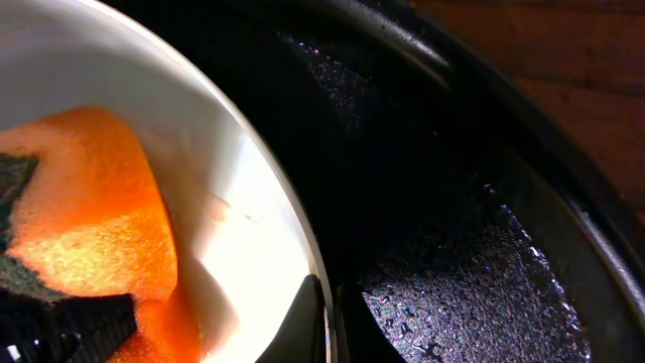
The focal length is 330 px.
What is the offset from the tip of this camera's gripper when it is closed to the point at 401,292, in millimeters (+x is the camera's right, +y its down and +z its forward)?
(25, -1, 2)

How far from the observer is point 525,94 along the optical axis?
7.6 centimetres

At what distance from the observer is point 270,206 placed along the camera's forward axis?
9.7 centimetres

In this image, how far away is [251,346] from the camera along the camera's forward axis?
0.11 m

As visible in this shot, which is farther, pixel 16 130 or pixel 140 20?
pixel 16 130

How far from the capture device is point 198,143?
10.0 cm

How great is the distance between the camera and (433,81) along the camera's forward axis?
7.8 cm

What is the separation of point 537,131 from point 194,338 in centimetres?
12.7

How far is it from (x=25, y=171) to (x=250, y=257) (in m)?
0.09

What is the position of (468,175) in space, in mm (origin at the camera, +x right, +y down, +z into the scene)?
(38, -1, 84)

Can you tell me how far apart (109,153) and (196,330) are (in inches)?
2.73

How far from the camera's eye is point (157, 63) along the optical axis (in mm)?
93

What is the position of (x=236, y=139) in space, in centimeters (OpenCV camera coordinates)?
(-2.4, -1.2, 9.4)

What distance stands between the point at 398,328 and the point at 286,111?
0.241ft

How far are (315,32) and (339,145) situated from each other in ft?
0.10

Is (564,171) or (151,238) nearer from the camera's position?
(564,171)

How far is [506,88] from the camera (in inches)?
2.89

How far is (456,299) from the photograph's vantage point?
94 mm

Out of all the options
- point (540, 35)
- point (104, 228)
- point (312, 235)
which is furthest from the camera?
point (104, 228)

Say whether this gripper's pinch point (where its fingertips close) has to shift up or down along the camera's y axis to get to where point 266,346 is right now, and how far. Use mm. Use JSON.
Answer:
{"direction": "down", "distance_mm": 22}

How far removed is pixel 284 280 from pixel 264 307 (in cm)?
1.4

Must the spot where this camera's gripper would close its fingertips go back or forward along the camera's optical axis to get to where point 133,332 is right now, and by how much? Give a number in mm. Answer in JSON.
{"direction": "forward", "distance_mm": 24}

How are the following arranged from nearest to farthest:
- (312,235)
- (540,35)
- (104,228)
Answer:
(540,35)
(312,235)
(104,228)

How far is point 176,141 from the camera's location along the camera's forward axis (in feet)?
0.34

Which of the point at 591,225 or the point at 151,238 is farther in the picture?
the point at 151,238

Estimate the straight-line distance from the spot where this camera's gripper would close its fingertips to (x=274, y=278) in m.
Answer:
0.02

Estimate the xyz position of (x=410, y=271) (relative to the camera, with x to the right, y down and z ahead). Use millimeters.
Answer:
(26, 27, 95)
